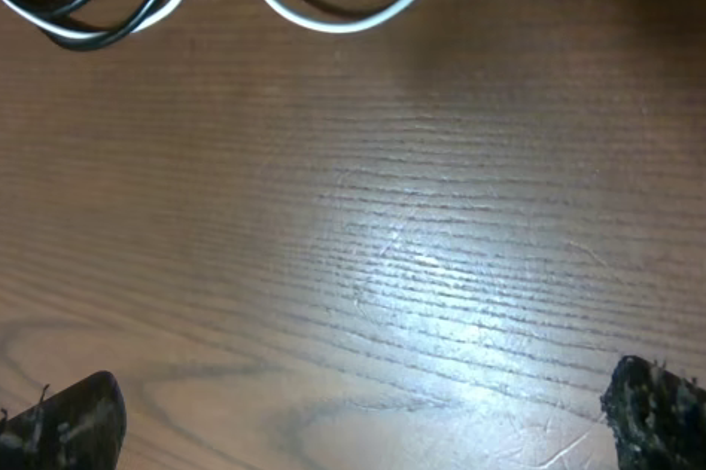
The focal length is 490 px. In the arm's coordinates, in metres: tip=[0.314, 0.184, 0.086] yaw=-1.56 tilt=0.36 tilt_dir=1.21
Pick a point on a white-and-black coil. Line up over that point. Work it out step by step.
White-and-black coil: pixel (81, 33)
Where the gripper would land: (440, 258)
Error right in the picture ≈ -0.156 m
Error up in the picture ≈ 0.084 m
Picture right, in the arm's axes = (cos(yaw), sin(yaw)) = (cos(-1.56), sin(-1.56)) = (0.011, -1.000)
Picture up, in the arm's axes = (-sin(yaw), cos(yaw)) = (1.000, 0.011)
Move = error right · picture right + error up · picture up = -0.156 · (0.011, -1.000) + 0.084 · (1.000, 0.011) = (0.082, 0.157) m
Goal = tip + move = (0.314, 0.184) + (0.082, 0.157) = (0.396, 0.341) m
Length of the move = √(0.082² + 0.157²) = 0.177 m
Lined up to begin with (within 0.02 m)? 0.177 ≥ 0.02, so no
